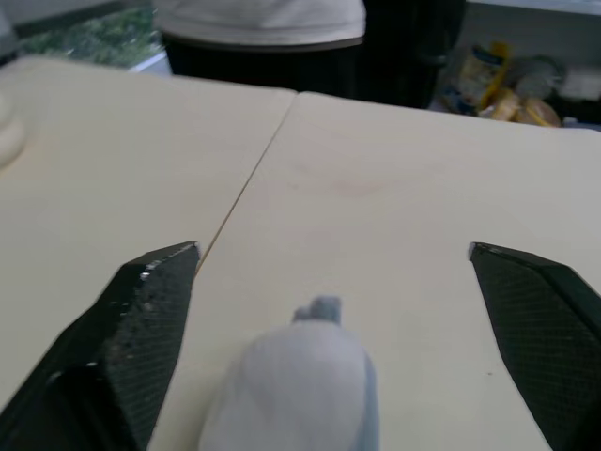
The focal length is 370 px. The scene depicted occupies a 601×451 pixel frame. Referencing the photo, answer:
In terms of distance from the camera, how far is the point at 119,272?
0.242ft

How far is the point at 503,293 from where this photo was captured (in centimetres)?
8.6

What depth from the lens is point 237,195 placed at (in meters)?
0.298

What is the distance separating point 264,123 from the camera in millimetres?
391

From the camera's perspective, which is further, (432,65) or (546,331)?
(432,65)

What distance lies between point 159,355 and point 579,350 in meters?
0.076

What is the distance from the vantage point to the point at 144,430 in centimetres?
6.5

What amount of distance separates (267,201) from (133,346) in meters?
0.235

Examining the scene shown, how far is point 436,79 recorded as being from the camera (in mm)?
827

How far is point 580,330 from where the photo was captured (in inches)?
2.45

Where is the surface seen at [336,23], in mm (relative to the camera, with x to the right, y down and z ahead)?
(62, -358, 639)

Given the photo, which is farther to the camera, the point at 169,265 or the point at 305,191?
the point at 305,191

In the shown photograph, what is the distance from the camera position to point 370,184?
1.046 ft

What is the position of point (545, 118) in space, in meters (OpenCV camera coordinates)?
(0.835, -0.375, 1.248)

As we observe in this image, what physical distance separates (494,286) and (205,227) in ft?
0.703

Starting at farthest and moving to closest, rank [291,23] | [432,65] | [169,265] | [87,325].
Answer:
1. [432,65]
2. [291,23]
3. [169,265]
4. [87,325]

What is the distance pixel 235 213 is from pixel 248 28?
459 millimetres

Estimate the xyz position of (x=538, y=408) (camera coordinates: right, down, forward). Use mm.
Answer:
(47, 36, 72)

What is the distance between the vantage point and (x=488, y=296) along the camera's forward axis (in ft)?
0.305

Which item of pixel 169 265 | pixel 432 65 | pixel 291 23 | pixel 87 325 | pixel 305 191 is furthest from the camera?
pixel 432 65
